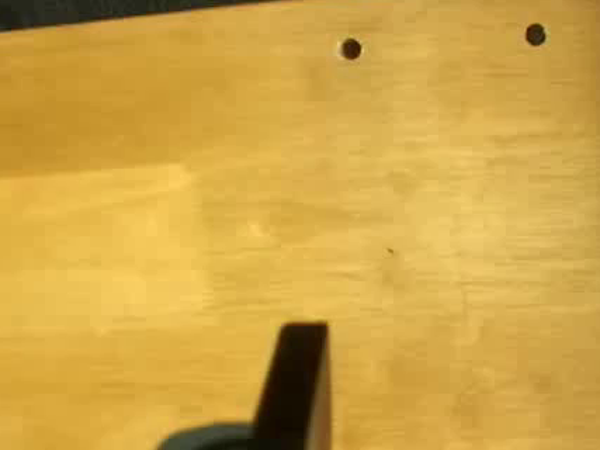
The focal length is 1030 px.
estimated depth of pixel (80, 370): 51.8 cm
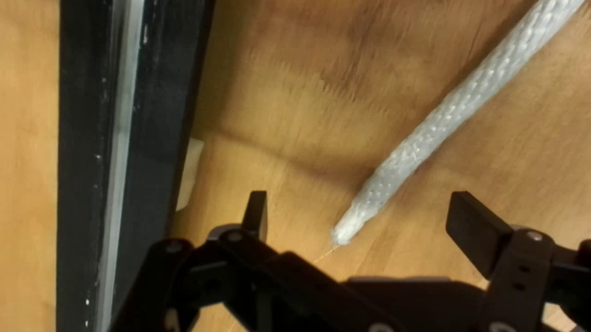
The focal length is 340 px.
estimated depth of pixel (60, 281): 22.6 cm
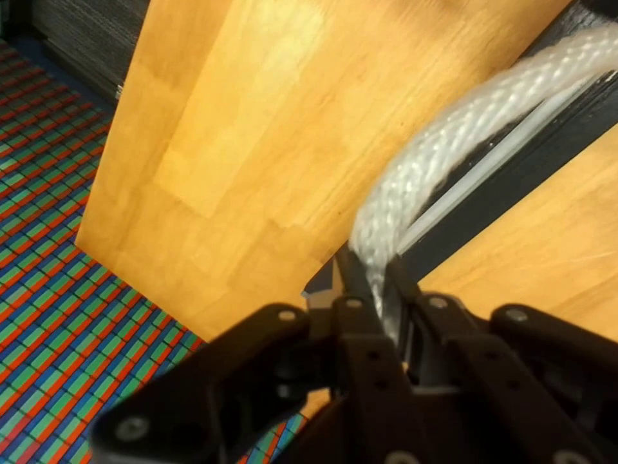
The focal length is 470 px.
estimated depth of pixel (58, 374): 82.7 cm
